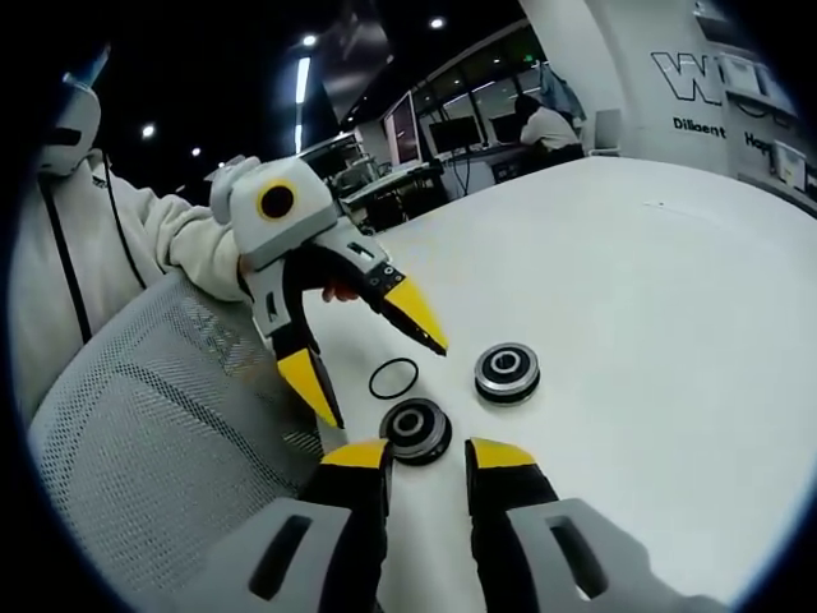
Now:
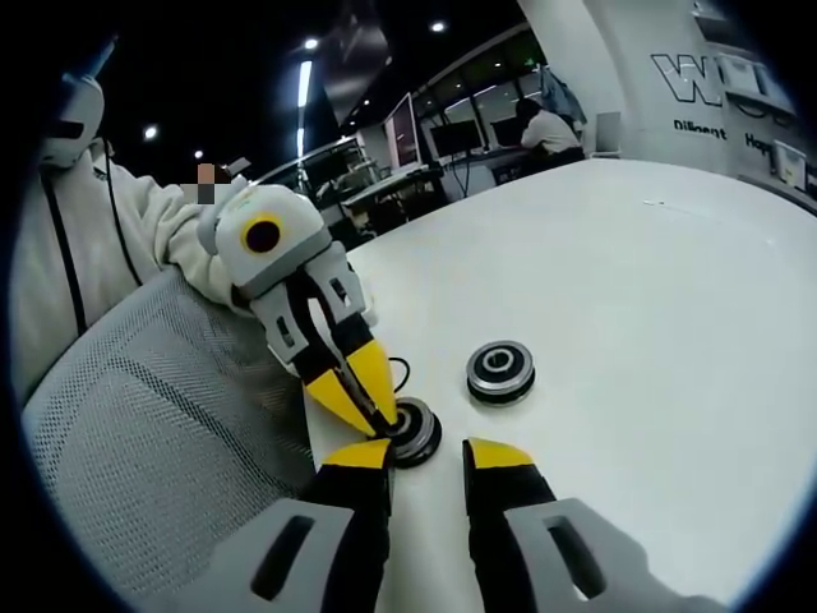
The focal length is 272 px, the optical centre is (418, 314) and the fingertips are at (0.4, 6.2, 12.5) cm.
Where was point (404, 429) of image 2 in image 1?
[417, 429]
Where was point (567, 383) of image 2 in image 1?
[569, 384]
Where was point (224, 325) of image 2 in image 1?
[228, 326]
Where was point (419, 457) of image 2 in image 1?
[432, 455]
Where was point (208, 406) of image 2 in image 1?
[217, 410]
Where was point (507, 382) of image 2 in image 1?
[514, 383]
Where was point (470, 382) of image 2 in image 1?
[478, 382]
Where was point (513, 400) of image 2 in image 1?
[520, 400]
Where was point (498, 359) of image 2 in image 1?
[505, 361]
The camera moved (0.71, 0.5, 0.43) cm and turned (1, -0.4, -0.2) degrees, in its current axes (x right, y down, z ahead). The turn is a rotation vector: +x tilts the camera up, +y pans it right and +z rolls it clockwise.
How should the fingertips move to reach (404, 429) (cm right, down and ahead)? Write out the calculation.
Match in image 1: (417, 429)
Lens distortion: too large to triangulate
Depth ≈ 14.0 cm
Right of the camera ≈ -0.8 cm
Down from the camera ≈ 6.3 cm
Offset = (right, down, depth) - fingertips = (-0.8, 6.3, 14.0) - (0.4, 6.2, 12.5) = (-1.2, 0.1, 1.5) cm
Would the fingertips close on that exact spot? maybe
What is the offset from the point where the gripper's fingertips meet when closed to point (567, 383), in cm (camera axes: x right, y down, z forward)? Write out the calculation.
Match in image 1: (569, 384)
Lens distortion: too large to triangulate
Depth ≈ 14.6 cm
Right of the camera ≈ 9.2 cm
Down from the camera ≈ 4.3 cm
Offset = (right, down, depth) - fingertips = (9.2, 4.3, 14.6) - (0.4, 6.2, 12.5) = (8.8, -1.9, 2.1) cm
Would the fingertips close on that exact spot? no
